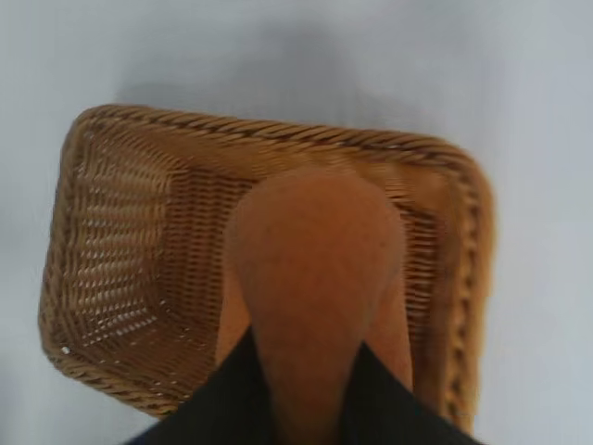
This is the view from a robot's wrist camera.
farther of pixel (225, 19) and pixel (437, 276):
Pixel (225, 19)
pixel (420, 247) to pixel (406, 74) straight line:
12 centimeters
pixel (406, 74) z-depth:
32 centimeters
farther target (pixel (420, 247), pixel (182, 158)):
Pixel (182, 158)
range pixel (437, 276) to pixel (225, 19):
25 centimeters
